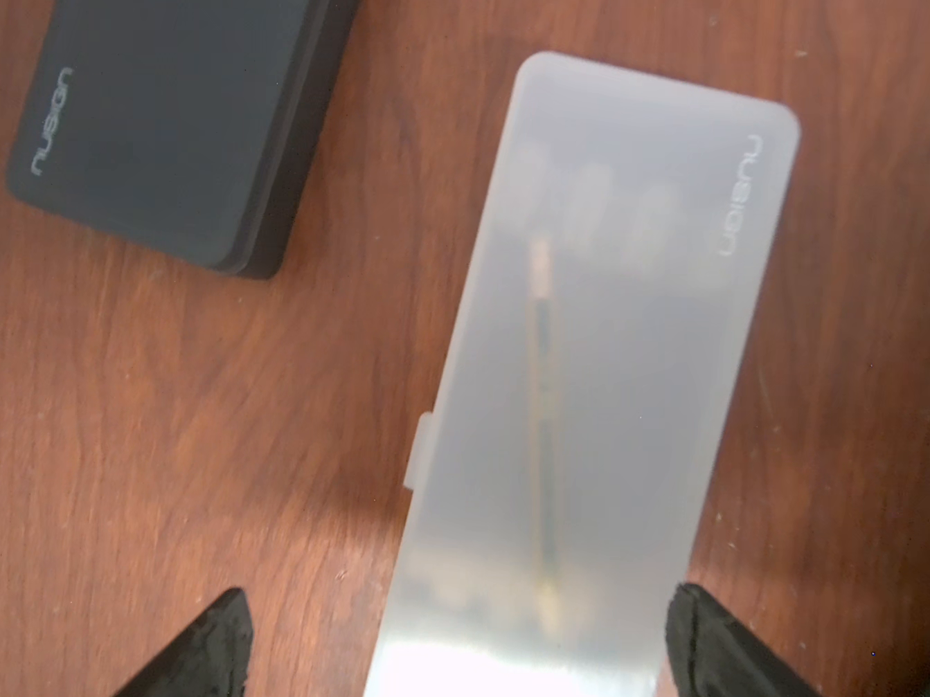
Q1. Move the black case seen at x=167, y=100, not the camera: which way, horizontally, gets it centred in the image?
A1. right

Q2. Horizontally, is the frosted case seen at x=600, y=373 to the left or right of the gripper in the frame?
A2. right

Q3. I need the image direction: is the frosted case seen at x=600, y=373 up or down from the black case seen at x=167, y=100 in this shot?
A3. down

